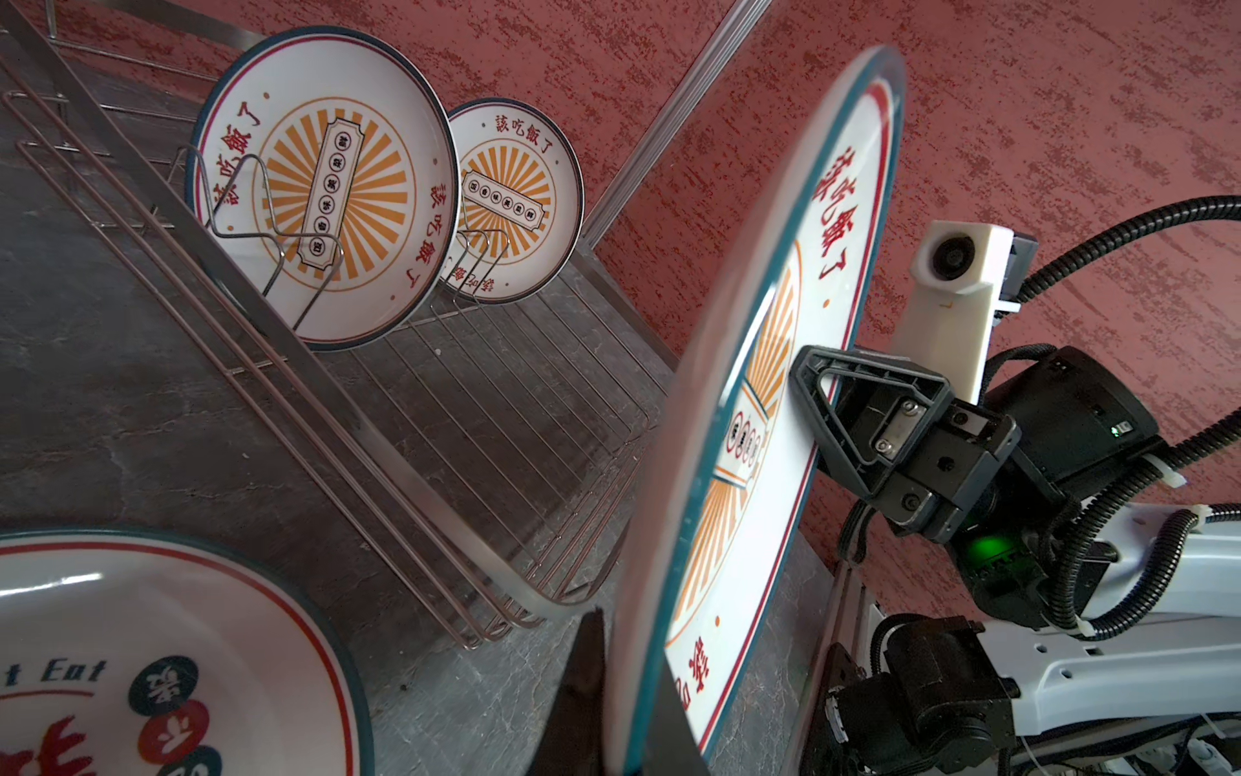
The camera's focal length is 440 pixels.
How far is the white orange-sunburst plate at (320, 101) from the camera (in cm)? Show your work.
Real size ≈ 18.2 cm
Edges: (237, 61), (429, 289)
Size in pixels = √((429 - 237)² + (289 - 61)²) = 298 px
Distance = focal length · real size / size in pixels = 440 · 18.2 / 298 = 26.9 cm
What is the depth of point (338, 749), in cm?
17.5
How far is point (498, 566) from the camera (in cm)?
17.3
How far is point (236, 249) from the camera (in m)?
0.281
